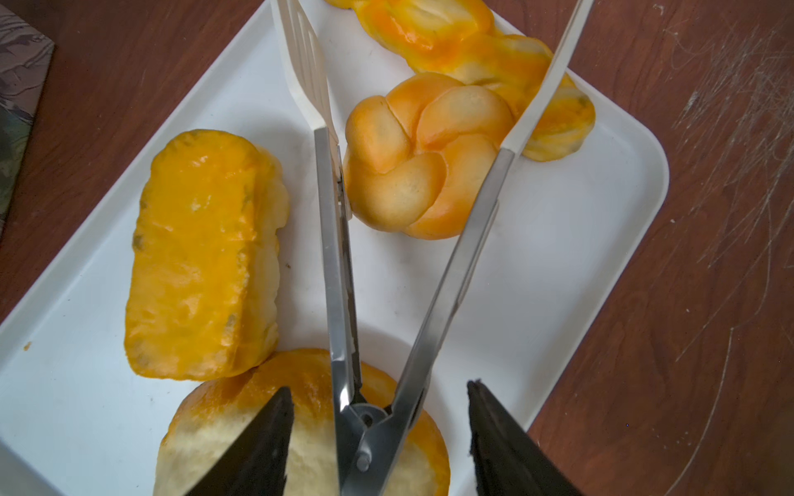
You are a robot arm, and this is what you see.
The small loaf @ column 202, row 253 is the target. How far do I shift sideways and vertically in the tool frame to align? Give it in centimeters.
8.0 cm left, then 2.9 cm up

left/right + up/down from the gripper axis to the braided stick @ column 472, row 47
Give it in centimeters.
4.8 cm right, then 10.9 cm up

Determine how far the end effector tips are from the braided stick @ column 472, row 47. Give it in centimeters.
17.0 cm

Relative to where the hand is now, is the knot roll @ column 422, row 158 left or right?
right

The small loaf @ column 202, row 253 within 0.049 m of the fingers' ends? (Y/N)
N

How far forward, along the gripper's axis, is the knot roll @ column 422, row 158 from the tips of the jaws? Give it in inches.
3.3 in

